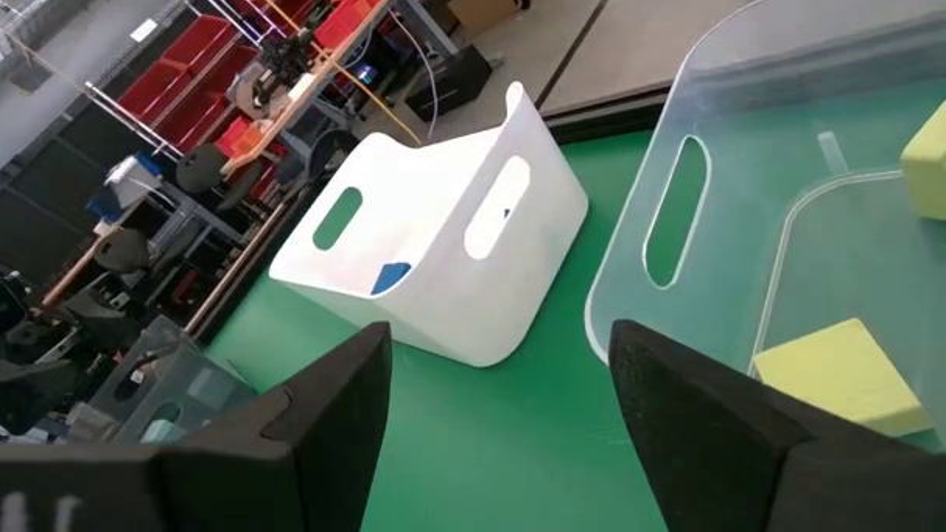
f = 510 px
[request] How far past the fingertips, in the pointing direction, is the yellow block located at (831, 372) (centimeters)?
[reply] 2.1 cm
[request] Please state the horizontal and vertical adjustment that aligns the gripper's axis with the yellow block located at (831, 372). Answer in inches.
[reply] 3.7 in to the right, 0.9 in down
